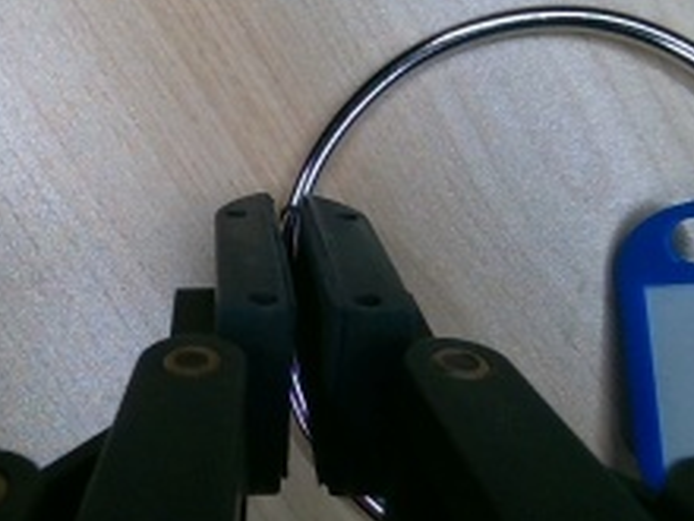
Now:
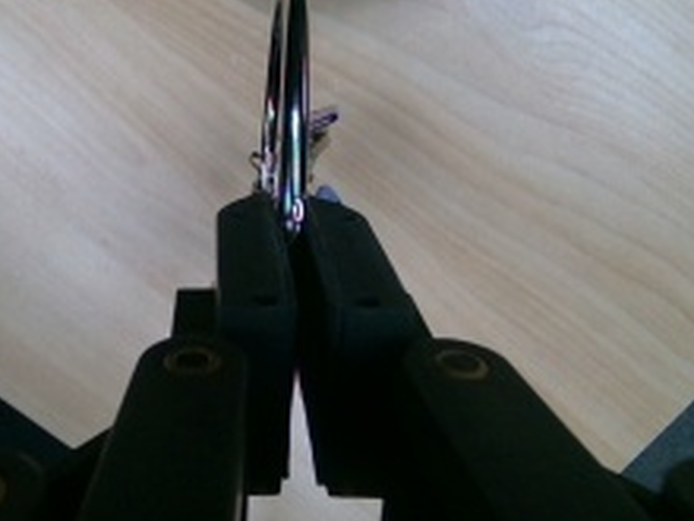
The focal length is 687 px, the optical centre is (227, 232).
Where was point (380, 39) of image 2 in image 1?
out of view
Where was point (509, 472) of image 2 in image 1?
on the gripper
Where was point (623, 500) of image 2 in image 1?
on the gripper
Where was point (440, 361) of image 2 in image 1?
on the gripper
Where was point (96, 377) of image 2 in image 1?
out of view
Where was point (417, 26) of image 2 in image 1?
out of view
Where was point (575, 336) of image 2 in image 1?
out of view
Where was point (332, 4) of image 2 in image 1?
out of view
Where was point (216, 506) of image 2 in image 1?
on the gripper
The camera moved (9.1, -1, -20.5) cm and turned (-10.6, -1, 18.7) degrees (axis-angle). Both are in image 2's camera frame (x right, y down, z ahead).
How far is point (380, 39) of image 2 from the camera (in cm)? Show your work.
Same point in image 1: out of view, so can't triangulate
Depth ~ 29.3 cm
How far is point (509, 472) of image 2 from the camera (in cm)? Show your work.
Same point in image 1: it moves with the camera, so can't triangulate
Depth ~ 5.8 cm
